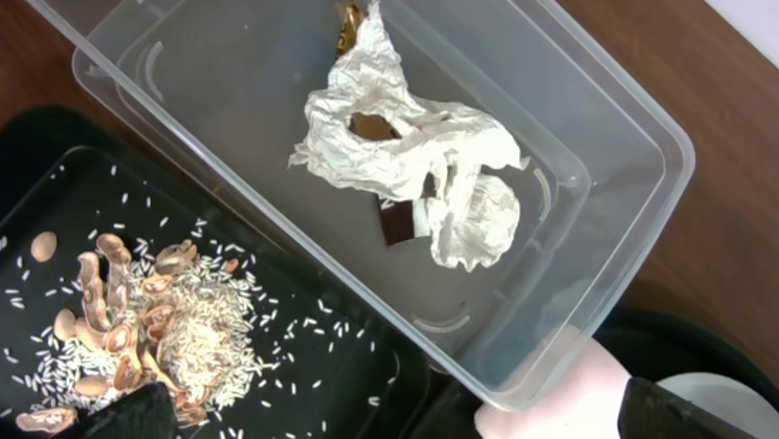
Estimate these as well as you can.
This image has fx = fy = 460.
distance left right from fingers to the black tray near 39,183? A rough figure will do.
9 inches to the left

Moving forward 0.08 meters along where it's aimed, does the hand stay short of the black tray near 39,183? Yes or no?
yes

